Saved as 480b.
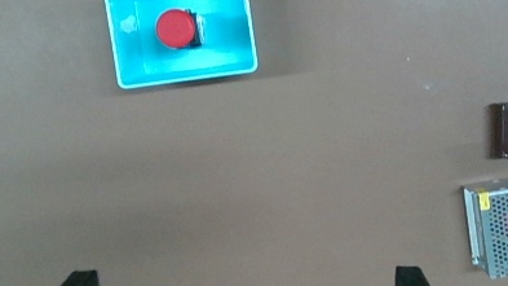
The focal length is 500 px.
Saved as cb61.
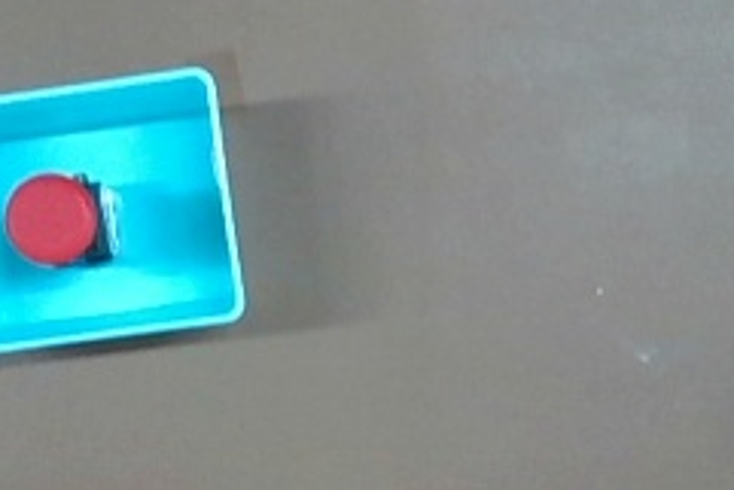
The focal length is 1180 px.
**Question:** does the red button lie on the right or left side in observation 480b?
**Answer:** left

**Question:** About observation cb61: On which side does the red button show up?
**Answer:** left

